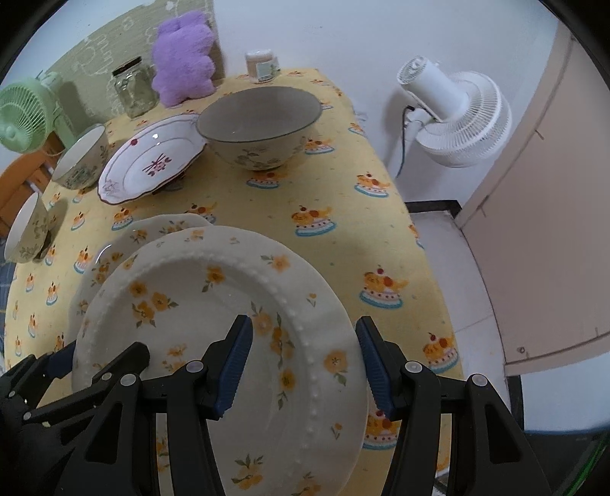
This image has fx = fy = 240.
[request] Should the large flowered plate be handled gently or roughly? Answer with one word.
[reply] Gently
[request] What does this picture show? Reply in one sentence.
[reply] A black gripper is at a flowered plate over a table with a patterned yellow cloth, with bowls, other dishes, a purple plush toy and fans around it.
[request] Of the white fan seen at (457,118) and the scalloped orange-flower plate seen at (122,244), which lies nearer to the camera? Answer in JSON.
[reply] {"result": "scalloped orange-flower plate"}
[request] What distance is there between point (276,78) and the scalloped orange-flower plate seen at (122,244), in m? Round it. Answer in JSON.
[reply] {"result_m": 0.44}
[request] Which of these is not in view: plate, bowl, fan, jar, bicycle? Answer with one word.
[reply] Bicycle
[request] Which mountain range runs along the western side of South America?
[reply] The Andes run along the western side of South America.
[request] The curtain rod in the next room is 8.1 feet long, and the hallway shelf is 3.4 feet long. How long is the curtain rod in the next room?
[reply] The curtain rod is 8.1 feet long.
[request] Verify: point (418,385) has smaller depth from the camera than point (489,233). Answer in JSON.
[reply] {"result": true}
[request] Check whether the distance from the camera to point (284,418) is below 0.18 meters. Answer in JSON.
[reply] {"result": true}
